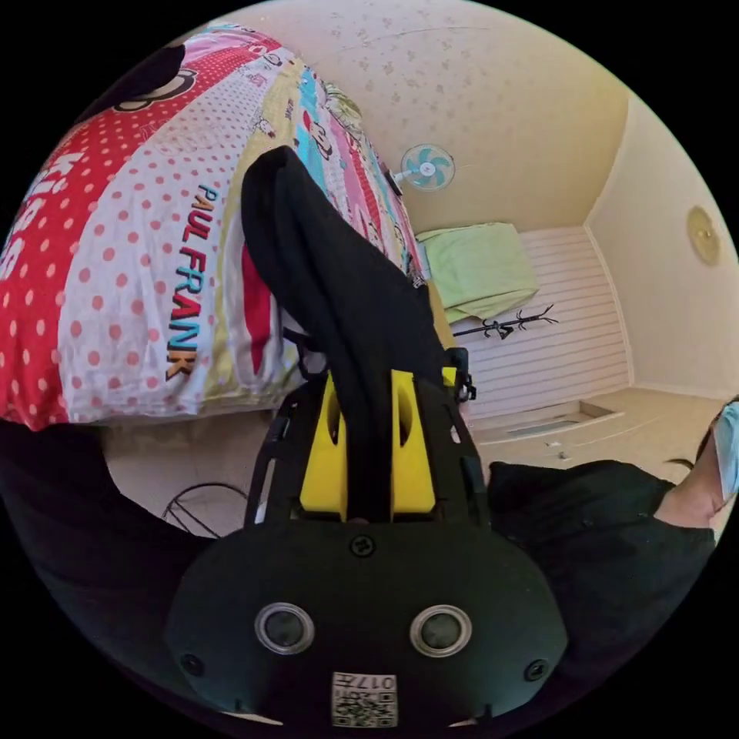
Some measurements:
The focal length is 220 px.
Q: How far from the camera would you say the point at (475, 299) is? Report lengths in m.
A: 1.80 m
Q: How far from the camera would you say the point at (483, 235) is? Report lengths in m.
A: 1.68 m
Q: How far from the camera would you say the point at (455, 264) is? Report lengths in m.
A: 1.79 m
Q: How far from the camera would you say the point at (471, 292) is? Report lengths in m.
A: 1.79 m
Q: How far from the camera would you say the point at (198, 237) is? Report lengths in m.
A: 0.11 m
